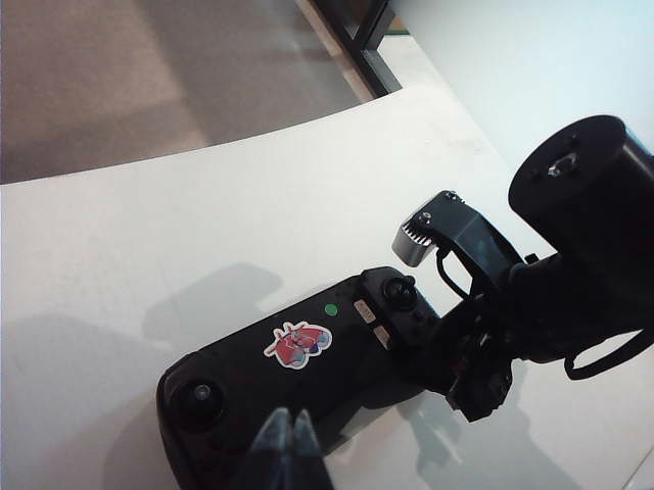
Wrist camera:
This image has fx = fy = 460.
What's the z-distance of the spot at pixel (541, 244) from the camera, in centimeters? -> About 53.9 cm.
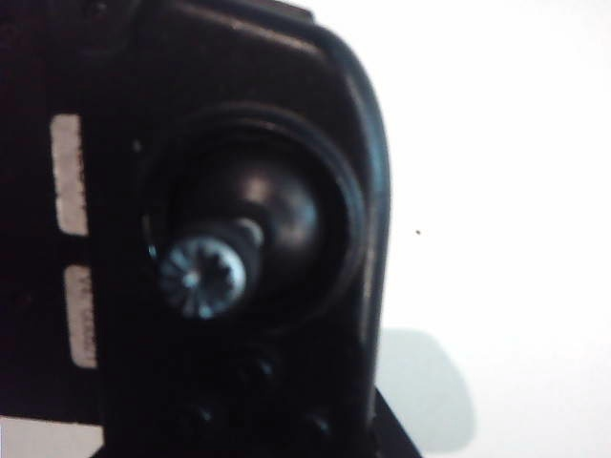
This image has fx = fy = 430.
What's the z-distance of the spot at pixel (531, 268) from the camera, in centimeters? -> About 10.2 cm.
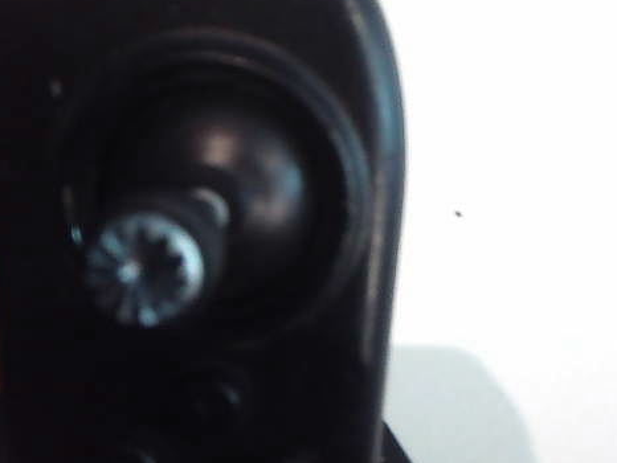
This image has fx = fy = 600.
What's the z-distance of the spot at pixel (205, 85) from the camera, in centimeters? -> About 6.5 cm.
